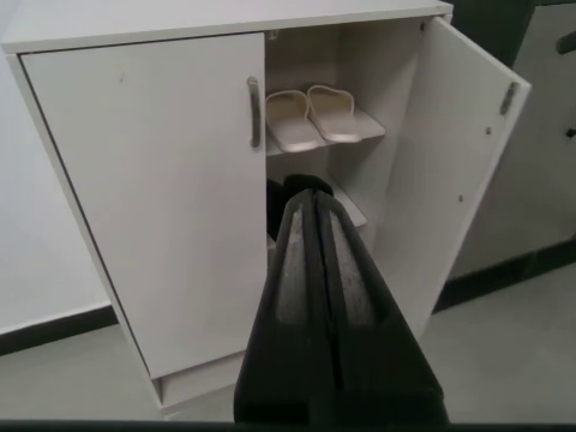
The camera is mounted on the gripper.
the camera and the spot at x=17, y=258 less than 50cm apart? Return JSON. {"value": false}
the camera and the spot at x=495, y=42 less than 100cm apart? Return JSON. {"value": true}
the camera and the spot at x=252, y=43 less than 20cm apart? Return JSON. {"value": false}
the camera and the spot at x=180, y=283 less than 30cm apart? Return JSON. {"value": false}
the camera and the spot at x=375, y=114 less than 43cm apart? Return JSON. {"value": false}
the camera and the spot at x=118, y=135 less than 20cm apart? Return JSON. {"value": false}
